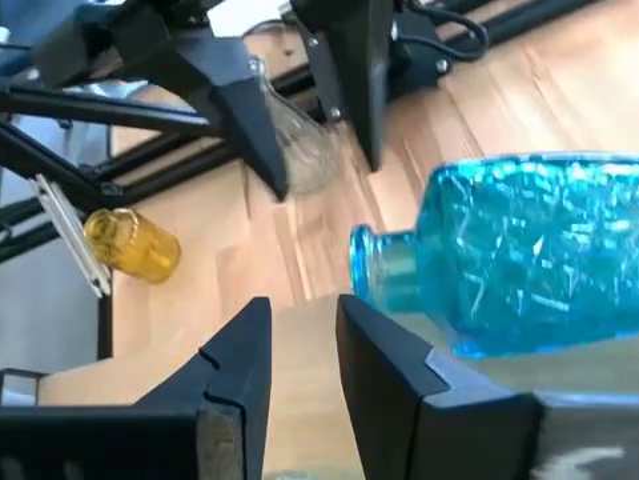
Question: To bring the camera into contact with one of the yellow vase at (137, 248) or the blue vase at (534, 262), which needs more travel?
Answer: The yellow vase.

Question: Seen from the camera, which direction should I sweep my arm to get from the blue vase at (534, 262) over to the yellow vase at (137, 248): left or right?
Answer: Left.

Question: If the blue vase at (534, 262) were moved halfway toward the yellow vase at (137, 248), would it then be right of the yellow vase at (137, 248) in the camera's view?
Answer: Yes.

